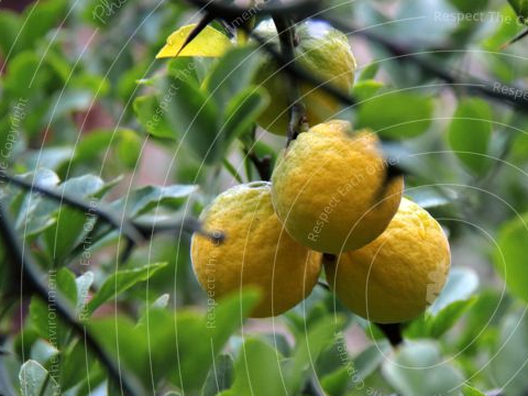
<question>How far is the fruit stem at (x=294, y=89) from where the picture was taken?</question>
<answer>0.466 meters</answer>
<question>Could you estimate how far the lemon at (x=334, y=188) is from the camera?</question>
<answer>0.432 meters</answer>
<question>From the lemon at (x=334, y=188), how far is the fruit stem at (x=294, y=89)?</question>
<answer>0.052 meters</answer>
<question>Do you think the point at (x=42, y=229) or the point at (x=341, y=222) is closer to the camera?</question>
<answer>the point at (x=341, y=222)</answer>
<question>The point at (x=441, y=17) is how far from the camera?</question>
<answer>0.524 meters</answer>
<question>How far is the point at (x=42, y=229) located from the point at (x=441, y=17)?</question>
<answer>0.178 meters</answer>
<question>Along the viewing direction, how far away is the point at (x=353, y=277)?</question>
<answer>0.471 meters</answer>
